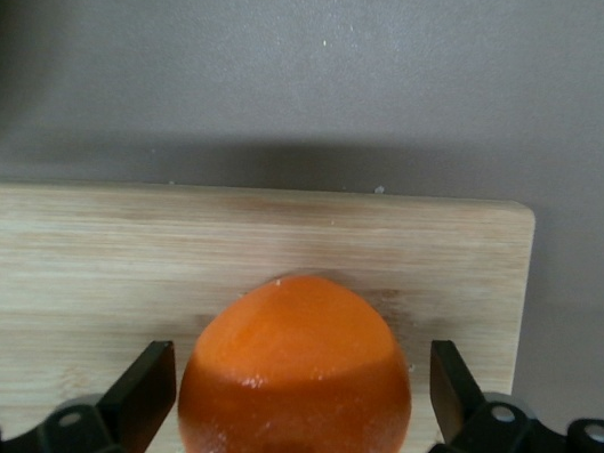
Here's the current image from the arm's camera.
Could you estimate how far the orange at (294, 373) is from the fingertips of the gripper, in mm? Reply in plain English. The orange at (294, 373) sits 41 mm from the gripper's fingertips.
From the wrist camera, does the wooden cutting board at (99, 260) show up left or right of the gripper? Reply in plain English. Relative to the gripper, the wooden cutting board at (99, 260) is on the left.
